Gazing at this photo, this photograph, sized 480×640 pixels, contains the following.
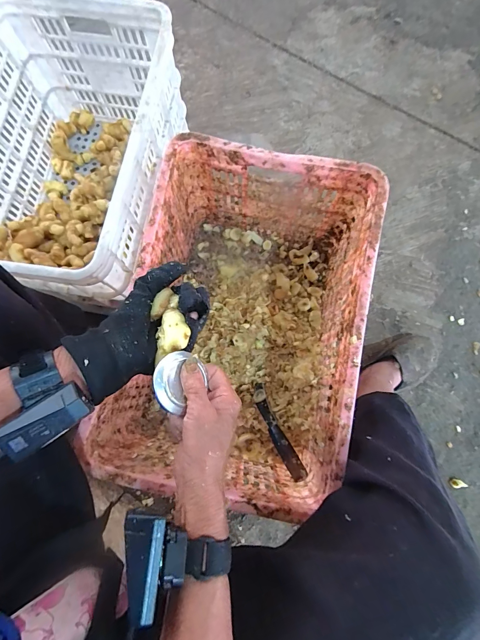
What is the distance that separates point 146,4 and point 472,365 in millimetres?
958

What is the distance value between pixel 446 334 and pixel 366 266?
396 millimetres

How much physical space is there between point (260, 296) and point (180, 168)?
0.302 metres

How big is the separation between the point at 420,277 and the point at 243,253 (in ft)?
1.374

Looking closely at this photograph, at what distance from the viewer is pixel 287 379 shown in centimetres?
57.6

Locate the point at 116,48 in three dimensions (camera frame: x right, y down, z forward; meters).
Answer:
(-0.248, -0.546, 0.630)

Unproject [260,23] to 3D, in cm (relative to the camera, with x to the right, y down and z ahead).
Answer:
(5.8, -83.0, 87.8)

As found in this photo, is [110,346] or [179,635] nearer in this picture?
[179,635]

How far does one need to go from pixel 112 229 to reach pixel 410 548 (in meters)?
0.513

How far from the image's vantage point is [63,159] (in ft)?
2.493

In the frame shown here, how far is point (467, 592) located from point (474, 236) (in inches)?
30.11

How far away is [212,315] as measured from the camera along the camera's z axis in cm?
67.2

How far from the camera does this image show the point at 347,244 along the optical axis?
0.598 metres

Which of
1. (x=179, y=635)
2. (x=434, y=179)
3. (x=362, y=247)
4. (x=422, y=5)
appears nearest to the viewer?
(x=179, y=635)

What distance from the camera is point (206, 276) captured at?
28.81 inches

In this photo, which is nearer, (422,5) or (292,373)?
(292,373)

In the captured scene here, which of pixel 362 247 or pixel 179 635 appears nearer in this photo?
pixel 179 635

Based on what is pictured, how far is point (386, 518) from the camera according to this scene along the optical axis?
293 millimetres

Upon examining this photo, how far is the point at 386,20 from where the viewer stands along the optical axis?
0.872 metres

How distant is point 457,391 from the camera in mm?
689

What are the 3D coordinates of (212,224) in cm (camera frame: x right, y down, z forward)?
(-6.5, -22.8, 74.6)

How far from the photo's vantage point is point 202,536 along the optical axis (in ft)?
0.836

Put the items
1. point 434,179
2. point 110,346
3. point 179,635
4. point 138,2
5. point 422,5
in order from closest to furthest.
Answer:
point 179,635
point 110,346
point 138,2
point 434,179
point 422,5
